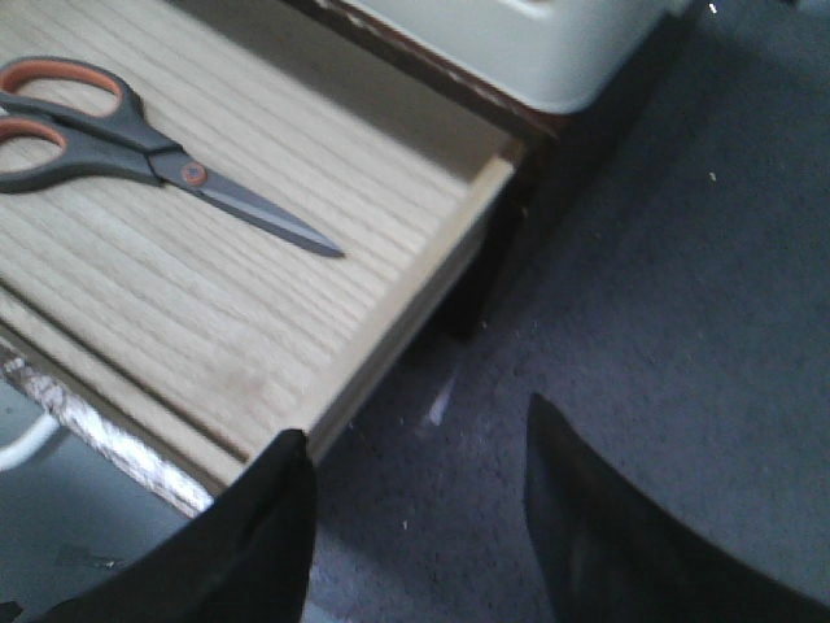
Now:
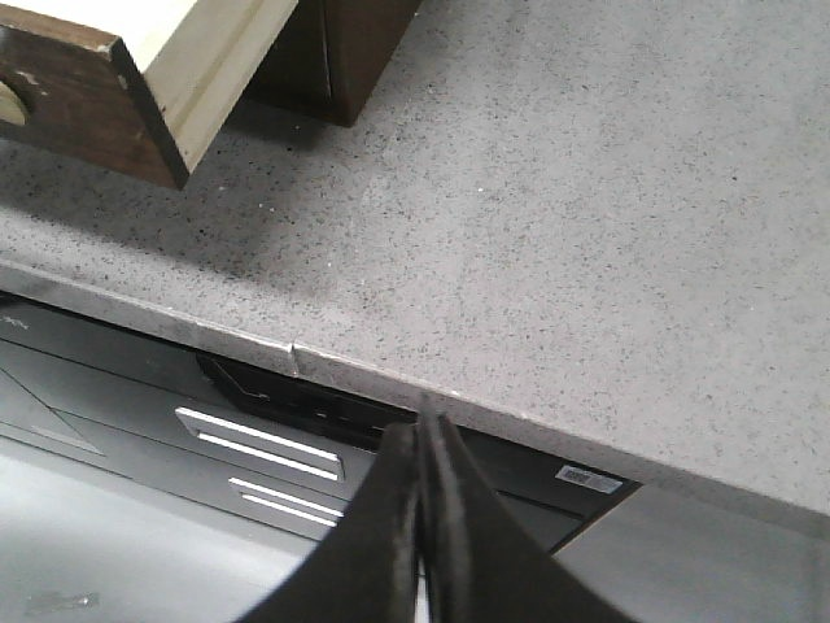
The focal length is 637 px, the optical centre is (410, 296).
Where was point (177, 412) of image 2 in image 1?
hidden
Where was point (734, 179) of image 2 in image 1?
out of view
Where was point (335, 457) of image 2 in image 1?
hidden
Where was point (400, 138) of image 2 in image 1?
[517, 371]
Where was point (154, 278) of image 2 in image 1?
hidden
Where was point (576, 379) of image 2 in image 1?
out of view
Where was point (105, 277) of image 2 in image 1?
hidden
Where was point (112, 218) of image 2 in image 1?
hidden
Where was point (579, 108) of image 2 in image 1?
[726, 379]
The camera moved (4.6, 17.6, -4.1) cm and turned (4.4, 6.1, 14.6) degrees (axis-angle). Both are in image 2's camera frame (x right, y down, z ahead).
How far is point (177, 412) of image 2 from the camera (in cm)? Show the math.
In image 1: hidden, so can't triangulate
Depth by eye ~ 62.7 cm
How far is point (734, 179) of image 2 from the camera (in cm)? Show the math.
In image 1: out of view, so can't triangulate
Depth by eye ~ 43.9 cm
